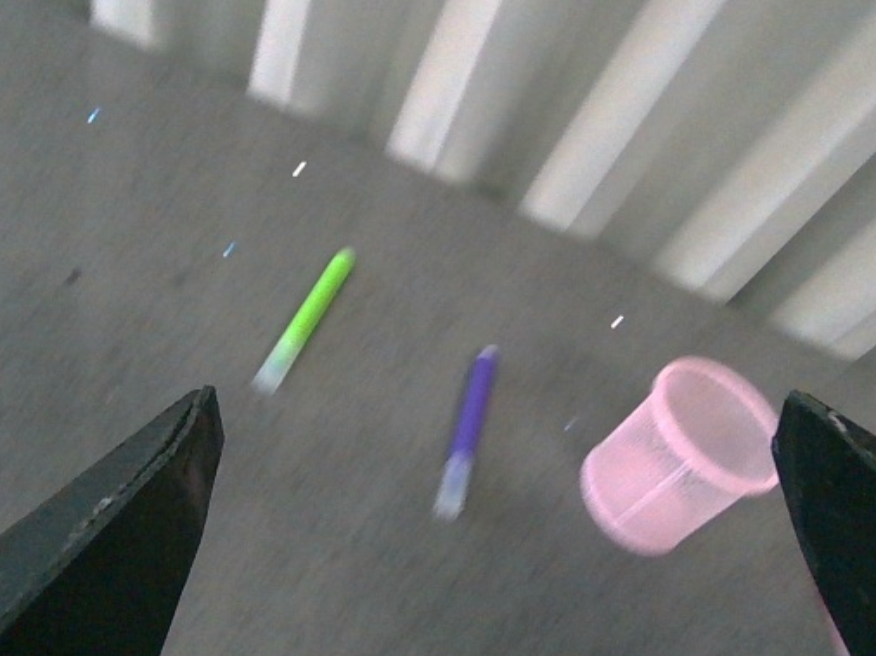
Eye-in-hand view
how far sideways is the cup at (686, 454) from the tool tip
Use metres. Use signs: + is right.
0.13

0.5 m forward along the gripper axis — would that still leave it short of the purple pen at (471, 418)?
No.

How far does the hand need to go straight ahead to be even with the cup at (686, 454)? Use metres.
0.19

Homework: in the wrist camera image, how far above or below the gripper axis is the cup at (686, 454)? Use metres. Positive means down.
0.20

